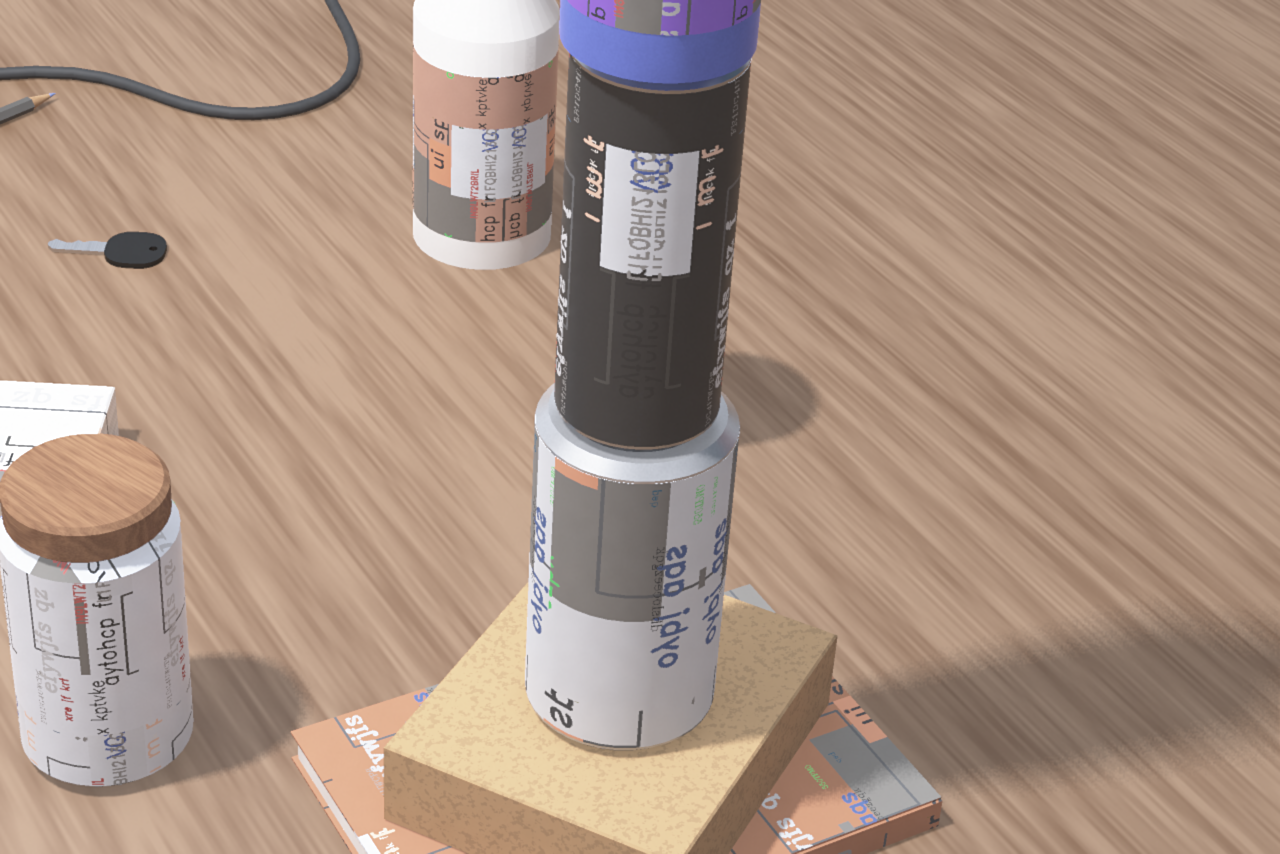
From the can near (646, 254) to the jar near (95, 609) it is 24 cm.
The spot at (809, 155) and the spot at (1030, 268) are 14 cm apart.
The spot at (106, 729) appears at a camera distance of 88 cm.
